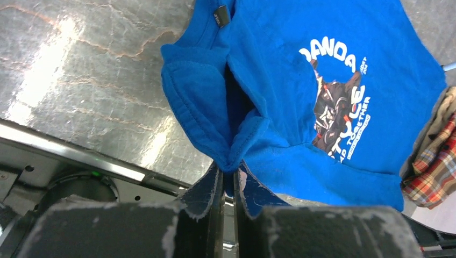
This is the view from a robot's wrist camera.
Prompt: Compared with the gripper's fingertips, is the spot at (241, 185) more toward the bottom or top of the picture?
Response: bottom

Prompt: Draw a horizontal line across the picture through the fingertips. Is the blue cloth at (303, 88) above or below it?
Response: above

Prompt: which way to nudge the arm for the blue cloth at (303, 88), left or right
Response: right

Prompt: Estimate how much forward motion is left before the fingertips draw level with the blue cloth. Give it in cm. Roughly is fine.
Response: 17

